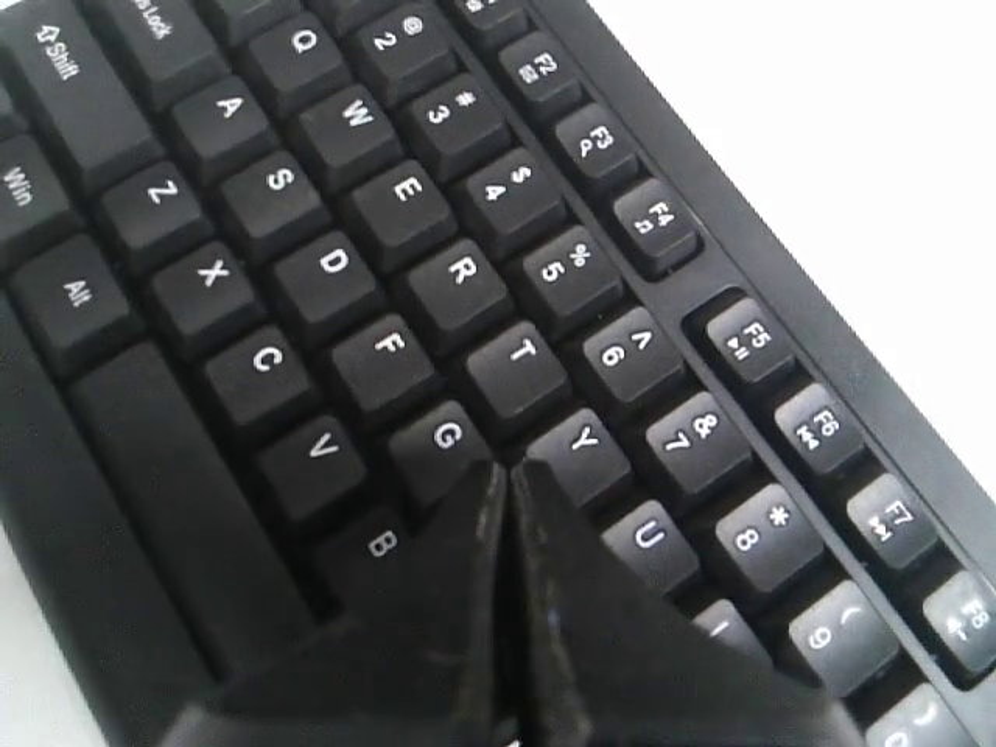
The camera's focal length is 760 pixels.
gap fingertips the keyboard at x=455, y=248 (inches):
2
